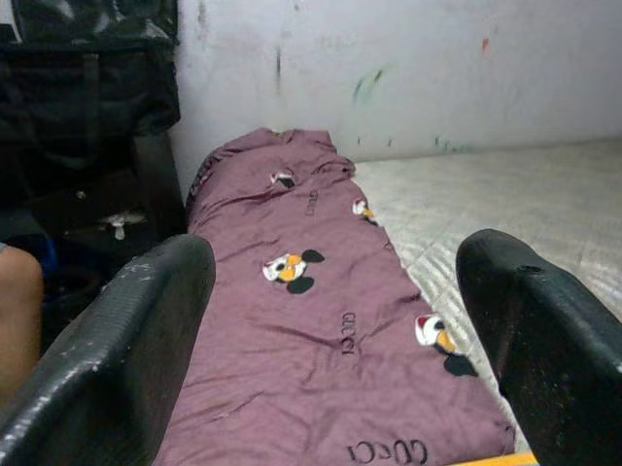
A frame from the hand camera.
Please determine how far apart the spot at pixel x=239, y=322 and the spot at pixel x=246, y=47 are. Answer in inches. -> 35.9 in.
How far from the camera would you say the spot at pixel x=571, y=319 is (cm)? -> 6.2 cm.
